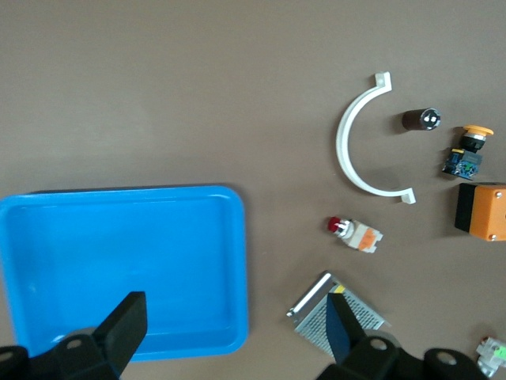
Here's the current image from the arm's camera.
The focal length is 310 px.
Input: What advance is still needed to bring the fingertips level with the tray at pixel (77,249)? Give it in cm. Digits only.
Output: 27.8
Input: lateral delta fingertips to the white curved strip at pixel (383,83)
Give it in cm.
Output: 18.8 right
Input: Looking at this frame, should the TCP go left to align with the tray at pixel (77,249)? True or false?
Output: True.
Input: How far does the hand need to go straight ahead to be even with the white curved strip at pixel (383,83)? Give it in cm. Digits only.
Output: 27.8
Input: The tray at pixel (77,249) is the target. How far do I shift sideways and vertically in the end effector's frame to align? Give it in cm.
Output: 25.1 left, 4.5 down
